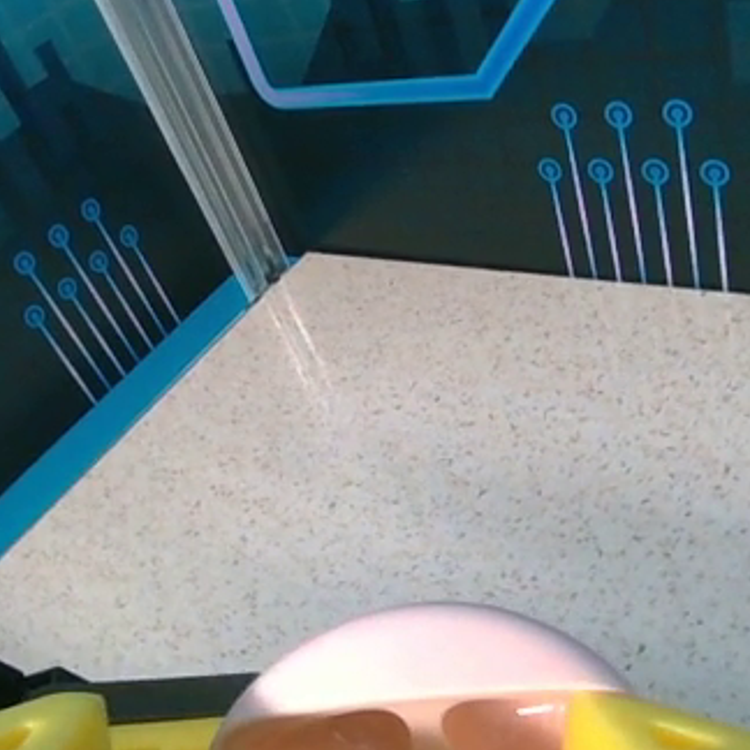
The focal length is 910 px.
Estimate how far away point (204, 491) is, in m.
0.625
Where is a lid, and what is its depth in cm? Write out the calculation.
Position in the image: (436, 700)
Edges: (224, 723), (624, 682)
Span in the image = sqrt((624 - 224)^2 + (723 - 682)^2) = 402 px
Physical span ≈ 4.1 cm
Distance = focal length * physical span / span in the image = 910 * 4.1 / 402 = 9.3 cm
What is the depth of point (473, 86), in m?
0.607
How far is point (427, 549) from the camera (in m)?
0.516
